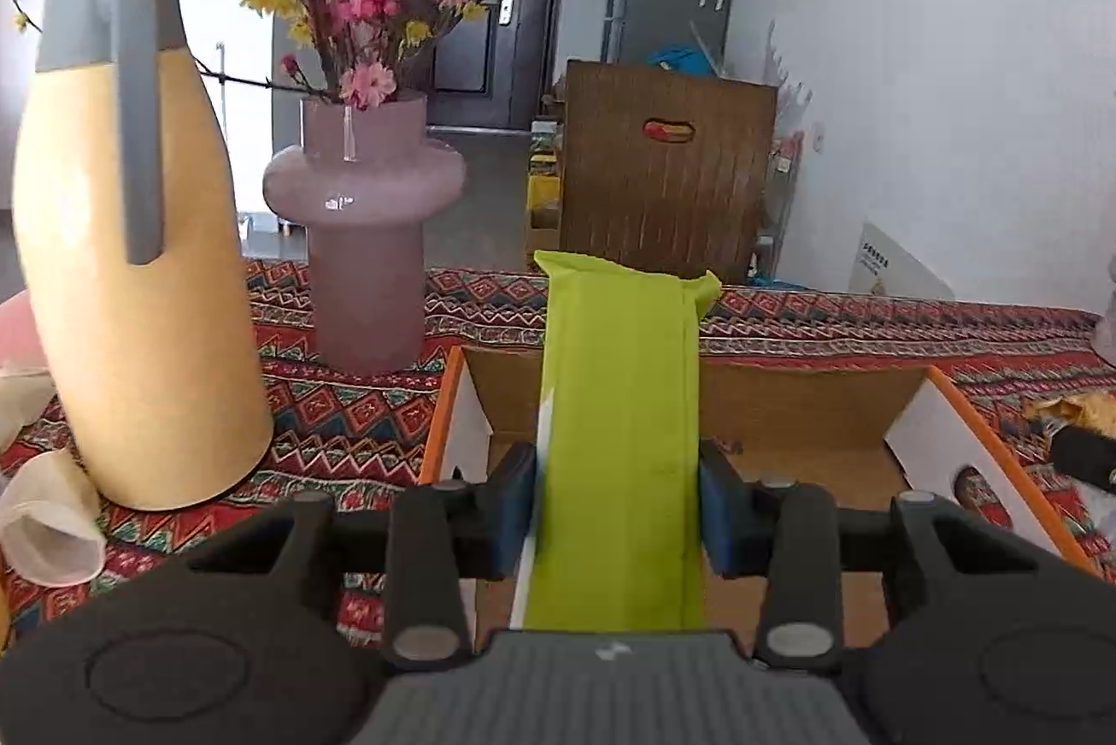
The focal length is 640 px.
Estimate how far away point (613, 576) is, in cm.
11.5
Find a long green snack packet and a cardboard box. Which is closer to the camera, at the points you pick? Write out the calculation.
Long green snack packet: pixel (619, 415), depth ≈ 13.0 cm
Cardboard box: pixel (803, 415), depth ≈ 41.6 cm
Comparison: 13.0 < 41.6
Answer: long green snack packet
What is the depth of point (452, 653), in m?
0.06
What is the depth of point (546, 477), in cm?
12.3
